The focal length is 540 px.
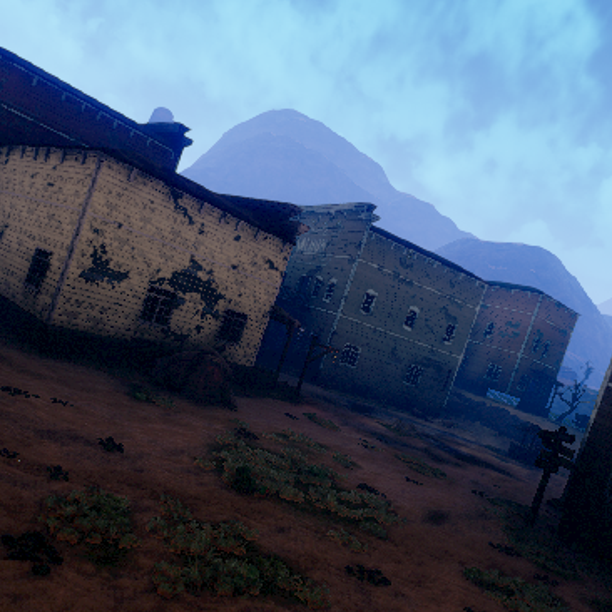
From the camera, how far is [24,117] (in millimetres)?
26053

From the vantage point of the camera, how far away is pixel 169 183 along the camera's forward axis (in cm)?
1958

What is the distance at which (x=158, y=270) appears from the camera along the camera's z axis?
66.5ft

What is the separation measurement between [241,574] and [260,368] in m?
18.4

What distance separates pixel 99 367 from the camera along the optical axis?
60.4 ft

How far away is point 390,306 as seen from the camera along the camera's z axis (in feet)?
126

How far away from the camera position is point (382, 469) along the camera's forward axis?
1809 cm

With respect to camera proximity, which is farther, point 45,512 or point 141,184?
point 141,184

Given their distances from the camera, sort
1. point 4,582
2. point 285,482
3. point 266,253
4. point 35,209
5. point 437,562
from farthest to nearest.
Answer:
point 266,253 > point 35,209 > point 285,482 > point 437,562 > point 4,582

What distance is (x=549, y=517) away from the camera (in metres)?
19.4

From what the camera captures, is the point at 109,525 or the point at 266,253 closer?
the point at 109,525

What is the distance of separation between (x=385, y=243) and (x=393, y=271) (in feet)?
7.04

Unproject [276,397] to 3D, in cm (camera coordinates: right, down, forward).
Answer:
(-146, 440, 2538)

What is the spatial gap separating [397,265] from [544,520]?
2254 cm

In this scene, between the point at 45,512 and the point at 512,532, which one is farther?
the point at 512,532

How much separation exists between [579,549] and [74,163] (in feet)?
67.8

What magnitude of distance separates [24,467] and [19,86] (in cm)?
2342

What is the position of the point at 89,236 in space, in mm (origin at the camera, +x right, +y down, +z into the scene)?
(-7449, -2348, 18032)

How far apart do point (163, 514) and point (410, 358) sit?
108 ft

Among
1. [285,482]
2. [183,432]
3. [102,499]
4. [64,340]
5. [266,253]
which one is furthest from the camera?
[266,253]

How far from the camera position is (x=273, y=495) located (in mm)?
11649

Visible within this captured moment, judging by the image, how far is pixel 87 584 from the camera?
623 centimetres

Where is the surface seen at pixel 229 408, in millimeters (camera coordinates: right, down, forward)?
(-2819, 3783, 19271)
